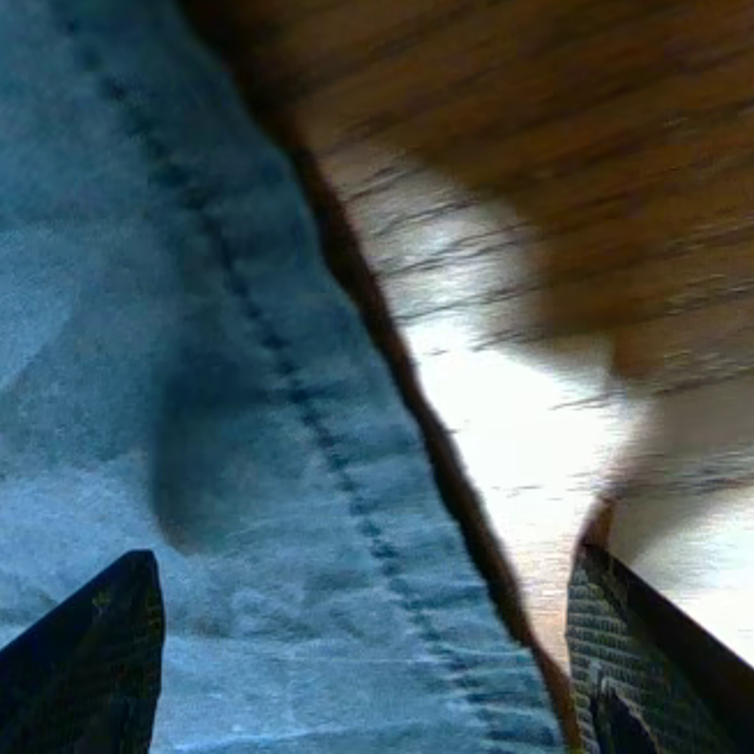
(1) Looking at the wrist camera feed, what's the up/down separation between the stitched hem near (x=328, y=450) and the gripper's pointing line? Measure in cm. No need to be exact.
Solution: Up: 2 cm.
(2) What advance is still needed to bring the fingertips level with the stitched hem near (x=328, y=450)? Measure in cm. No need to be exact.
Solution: 1 cm.
